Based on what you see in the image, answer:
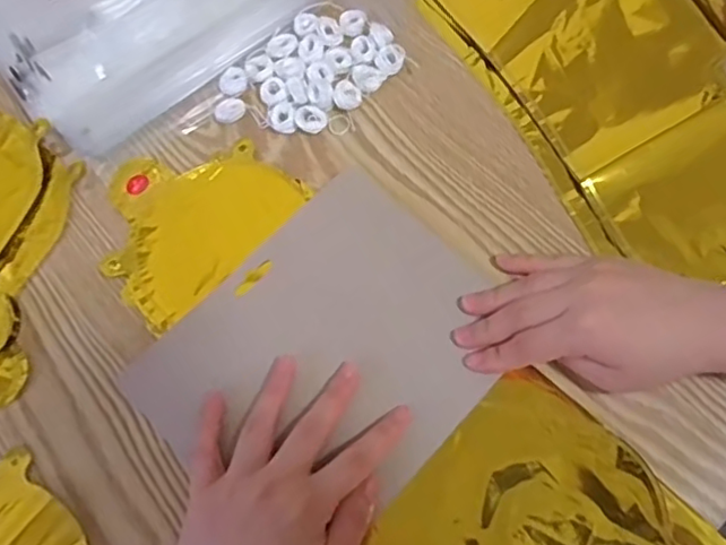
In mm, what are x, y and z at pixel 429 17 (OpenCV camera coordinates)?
(50, -191, 489)

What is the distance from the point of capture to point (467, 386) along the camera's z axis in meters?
0.391

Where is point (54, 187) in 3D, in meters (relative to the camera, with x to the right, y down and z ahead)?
(-0.205, -0.059, 0.473)

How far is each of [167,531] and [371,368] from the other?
13.5 cm

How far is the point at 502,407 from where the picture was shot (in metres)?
0.382

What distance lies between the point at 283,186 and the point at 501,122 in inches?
6.03

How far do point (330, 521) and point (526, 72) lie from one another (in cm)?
31.1

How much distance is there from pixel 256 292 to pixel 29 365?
138 mm

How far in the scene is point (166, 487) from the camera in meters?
0.393

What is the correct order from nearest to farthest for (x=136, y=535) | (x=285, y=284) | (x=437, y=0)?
(x=136, y=535)
(x=285, y=284)
(x=437, y=0)

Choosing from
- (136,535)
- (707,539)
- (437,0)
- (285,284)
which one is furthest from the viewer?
(437,0)

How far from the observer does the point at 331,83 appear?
0.465m

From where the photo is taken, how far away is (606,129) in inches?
17.05

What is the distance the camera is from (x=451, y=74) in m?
0.469

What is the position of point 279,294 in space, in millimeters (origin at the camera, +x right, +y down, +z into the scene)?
(-49, 12, 423)

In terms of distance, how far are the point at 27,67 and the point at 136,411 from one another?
264 millimetres

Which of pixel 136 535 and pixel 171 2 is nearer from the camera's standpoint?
pixel 136 535

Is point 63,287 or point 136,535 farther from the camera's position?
point 63,287

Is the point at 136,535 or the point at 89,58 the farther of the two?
the point at 89,58

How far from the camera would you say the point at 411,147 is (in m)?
0.451

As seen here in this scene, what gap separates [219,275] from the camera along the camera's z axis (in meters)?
0.432

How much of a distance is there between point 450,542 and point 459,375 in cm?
8.7

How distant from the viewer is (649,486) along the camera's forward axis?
35.3cm
